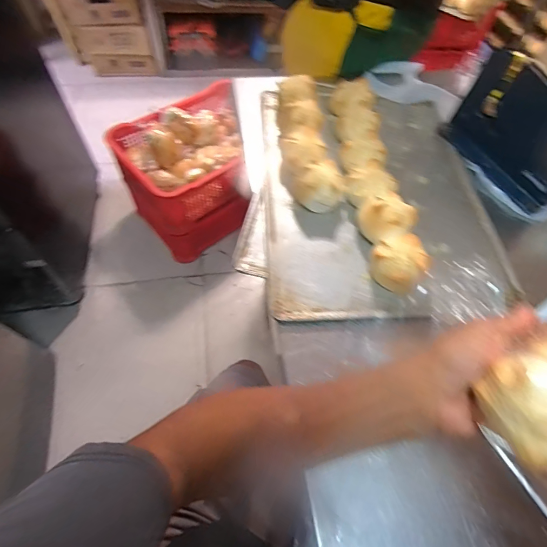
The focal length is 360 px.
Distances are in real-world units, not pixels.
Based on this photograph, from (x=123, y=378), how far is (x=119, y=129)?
0.730 meters

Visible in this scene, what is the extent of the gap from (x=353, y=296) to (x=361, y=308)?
0.064 ft

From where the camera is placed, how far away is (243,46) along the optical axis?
66.85 inches

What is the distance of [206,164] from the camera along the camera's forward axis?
45.60 inches

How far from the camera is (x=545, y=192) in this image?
527 millimetres

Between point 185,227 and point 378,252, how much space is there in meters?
0.818

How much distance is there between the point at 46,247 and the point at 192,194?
17.81 inches

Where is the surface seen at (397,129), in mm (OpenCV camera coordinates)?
(222, -258, 618)

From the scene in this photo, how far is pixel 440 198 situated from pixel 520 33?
4.704 ft

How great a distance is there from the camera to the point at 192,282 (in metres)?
1.235

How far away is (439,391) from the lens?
0.931ft

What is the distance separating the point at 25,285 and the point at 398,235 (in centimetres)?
103.5

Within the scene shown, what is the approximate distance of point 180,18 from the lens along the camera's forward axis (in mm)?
1563

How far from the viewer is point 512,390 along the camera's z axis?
0.242 metres

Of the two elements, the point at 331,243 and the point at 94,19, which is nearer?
the point at 331,243

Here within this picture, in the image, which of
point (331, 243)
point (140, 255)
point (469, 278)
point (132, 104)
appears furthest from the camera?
point (132, 104)

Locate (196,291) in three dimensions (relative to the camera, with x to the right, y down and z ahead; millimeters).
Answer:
(-250, 52, 1214)

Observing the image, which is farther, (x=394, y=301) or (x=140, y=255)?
(x=140, y=255)

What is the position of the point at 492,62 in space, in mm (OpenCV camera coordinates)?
(328, -317, 504)

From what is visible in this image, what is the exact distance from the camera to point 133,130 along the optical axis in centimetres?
111.1

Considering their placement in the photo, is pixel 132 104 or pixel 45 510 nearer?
pixel 45 510

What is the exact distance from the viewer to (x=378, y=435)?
0.304m

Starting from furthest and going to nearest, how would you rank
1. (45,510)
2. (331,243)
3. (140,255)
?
(140,255) > (331,243) > (45,510)
